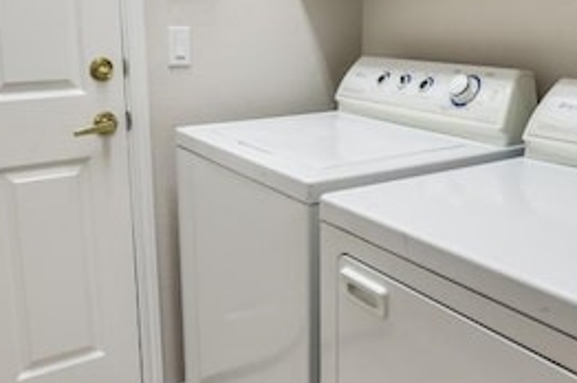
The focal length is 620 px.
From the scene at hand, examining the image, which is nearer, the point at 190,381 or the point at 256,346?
the point at 256,346

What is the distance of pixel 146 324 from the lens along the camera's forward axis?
202 cm

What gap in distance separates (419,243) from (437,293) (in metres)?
0.08

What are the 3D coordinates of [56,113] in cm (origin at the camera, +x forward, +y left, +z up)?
(174, 66, 23)

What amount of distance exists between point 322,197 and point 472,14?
36.3 inches

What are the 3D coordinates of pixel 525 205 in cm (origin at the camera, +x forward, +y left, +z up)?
(108, -41, -2)

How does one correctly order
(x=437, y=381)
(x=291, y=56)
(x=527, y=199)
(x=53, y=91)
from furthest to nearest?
(x=291, y=56) > (x=53, y=91) > (x=527, y=199) > (x=437, y=381)

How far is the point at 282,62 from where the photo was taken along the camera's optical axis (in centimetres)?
205

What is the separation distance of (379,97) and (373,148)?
426 millimetres

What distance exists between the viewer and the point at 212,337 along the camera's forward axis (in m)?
1.78

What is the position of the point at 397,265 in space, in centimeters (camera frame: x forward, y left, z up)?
(99, -17, -11)

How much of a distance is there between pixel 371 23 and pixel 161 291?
116 cm

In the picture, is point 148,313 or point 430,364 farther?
point 148,313

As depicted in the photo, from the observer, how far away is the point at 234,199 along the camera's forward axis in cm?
152

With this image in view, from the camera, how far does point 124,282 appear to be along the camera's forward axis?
1.97 metres

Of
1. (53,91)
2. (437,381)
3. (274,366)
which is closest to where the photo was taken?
(437,381)

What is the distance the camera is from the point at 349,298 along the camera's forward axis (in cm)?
113

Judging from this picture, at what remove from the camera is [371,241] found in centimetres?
105

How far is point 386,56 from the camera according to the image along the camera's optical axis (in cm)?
211

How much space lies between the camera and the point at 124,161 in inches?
73.9

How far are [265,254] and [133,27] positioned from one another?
0.82 metres

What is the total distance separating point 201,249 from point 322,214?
666 mm

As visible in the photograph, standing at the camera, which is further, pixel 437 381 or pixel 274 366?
pixel 274 366
